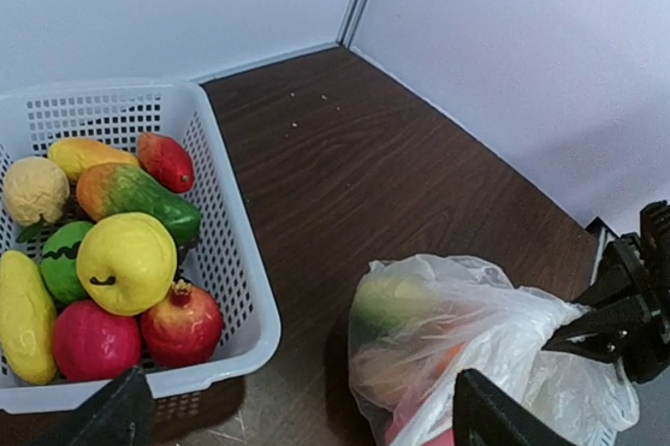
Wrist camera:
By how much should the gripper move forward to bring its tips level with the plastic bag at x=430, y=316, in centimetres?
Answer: Approximately 14.6 centimetres.
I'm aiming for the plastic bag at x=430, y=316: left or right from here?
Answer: From what I can see, right.
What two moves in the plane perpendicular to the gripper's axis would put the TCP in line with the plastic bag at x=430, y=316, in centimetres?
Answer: It's 9.3 centimetres to the right and 11.1 centimetres down in the gripper's frame.
